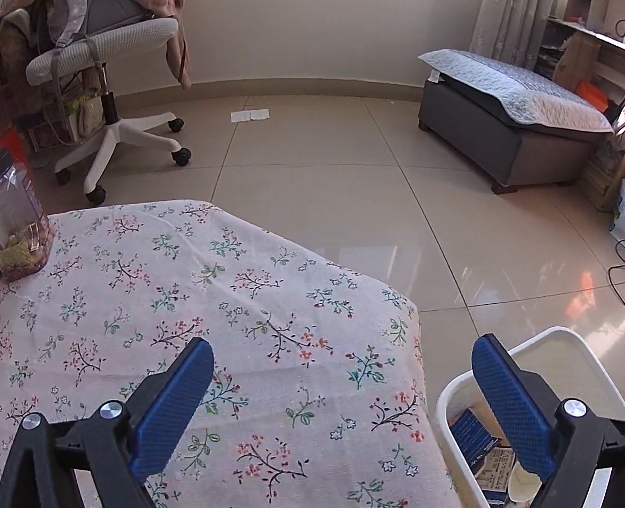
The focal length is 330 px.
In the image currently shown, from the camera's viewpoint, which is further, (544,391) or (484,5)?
(484,5)

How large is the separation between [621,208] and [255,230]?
1312 mm

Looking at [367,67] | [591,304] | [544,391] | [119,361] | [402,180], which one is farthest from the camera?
[367,67]

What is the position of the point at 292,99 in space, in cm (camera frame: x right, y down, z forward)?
(-11.1, -77.3, 152.1)

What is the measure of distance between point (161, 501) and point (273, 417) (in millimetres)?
124

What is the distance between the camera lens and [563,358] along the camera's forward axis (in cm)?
29.8

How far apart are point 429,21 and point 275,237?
1.59m

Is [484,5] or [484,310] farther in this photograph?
[484,5]

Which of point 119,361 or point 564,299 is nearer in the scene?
point 119,361

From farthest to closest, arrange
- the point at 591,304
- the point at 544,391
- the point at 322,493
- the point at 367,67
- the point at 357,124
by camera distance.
the point at 367,67 > the point at 357,124 > the point at 591,304 > the point at 322,493 > the point at 544,391

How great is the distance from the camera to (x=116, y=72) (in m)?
1.38

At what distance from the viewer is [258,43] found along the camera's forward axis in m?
1.40

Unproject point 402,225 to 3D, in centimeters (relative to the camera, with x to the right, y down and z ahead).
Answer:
(23.7, -7.5, 84.4)

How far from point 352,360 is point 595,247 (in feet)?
3.49

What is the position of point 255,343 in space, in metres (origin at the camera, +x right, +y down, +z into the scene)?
(-0.053, 0.082, 0.292)

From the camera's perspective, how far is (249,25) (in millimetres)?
1324

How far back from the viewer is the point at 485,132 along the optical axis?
0.95 m

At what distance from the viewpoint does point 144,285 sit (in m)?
0.34

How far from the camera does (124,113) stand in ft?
4.83

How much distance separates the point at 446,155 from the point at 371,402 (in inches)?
44.86

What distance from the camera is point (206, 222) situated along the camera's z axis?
42.3cm

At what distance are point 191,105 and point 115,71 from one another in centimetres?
55.9

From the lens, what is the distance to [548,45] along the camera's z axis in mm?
1089
